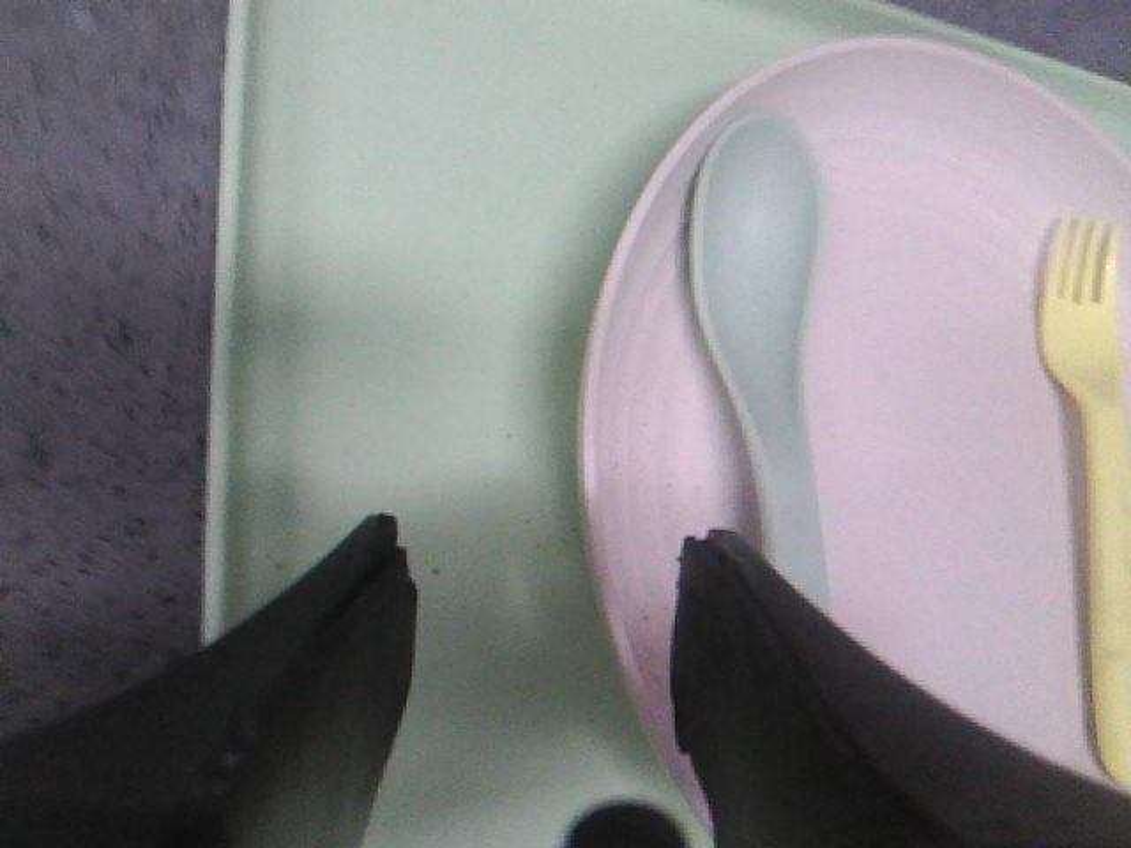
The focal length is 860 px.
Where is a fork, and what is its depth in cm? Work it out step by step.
Pixel: (1078, 301)
Endpoints: (1075, 219), (1106, 771)
Span in pixels = √((1106 − 1075)² + (771 − 219)²) = 553 px
True span ≈ 15.4 cm
Depth = focal length × true span ÷ span in pixels = 860 × 15.4 ÷ 553 = 23.9 cm
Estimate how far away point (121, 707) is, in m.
0.071
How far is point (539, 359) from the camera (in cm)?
19.4
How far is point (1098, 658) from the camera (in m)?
0.232
